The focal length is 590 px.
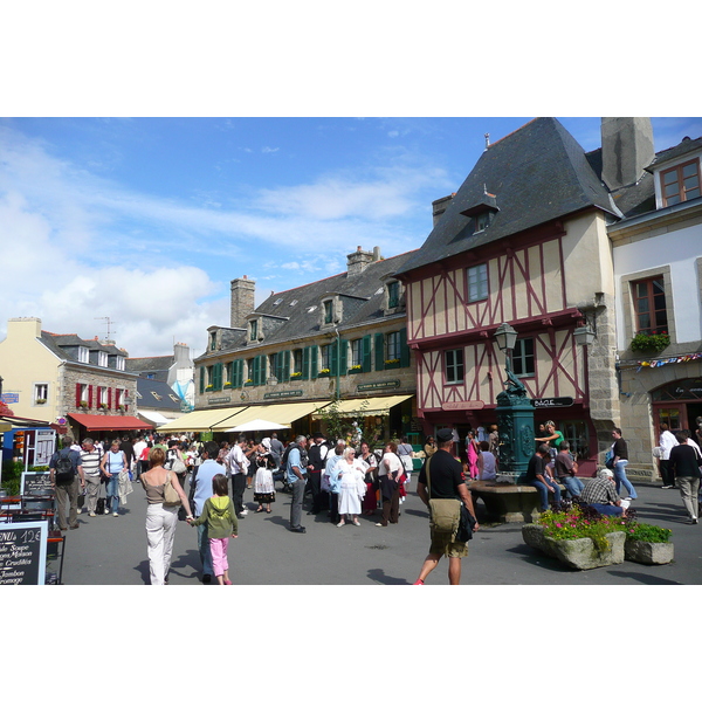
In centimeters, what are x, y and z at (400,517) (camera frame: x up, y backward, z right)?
(-290, -1027, 86)

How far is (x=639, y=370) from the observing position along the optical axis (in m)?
13.8

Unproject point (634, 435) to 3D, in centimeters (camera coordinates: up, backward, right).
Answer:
(-199, -1386, 665)

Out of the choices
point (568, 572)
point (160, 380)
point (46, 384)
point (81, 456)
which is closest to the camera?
point (568, 572)

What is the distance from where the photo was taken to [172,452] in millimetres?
13047

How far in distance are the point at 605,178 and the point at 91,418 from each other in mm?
26554

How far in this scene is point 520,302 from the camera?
1598 centimetres

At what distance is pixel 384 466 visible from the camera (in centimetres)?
982

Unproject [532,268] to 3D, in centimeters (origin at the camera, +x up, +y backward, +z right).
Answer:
(220, -1577, 485)

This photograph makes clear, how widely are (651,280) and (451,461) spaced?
36.5ft

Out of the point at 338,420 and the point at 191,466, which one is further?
the point at 338,420

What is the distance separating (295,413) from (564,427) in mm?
10655

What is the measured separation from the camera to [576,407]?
14836 mm

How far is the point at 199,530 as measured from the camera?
21.0ft

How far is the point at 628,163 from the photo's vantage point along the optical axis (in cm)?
1602

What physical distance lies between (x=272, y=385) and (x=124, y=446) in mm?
6952

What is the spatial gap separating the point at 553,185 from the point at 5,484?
15.2 meters

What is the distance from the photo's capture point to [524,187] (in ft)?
57.2

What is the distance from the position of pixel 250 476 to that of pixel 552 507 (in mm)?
12001

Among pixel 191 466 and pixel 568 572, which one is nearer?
pixel 568 572

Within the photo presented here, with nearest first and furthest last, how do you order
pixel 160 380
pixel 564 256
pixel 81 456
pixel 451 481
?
pixel 451 481 → pixel 81 456 → pixel 564 256 → pixel 160 380

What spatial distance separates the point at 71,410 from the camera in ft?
99.9

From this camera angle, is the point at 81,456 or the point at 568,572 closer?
the point at 568,572
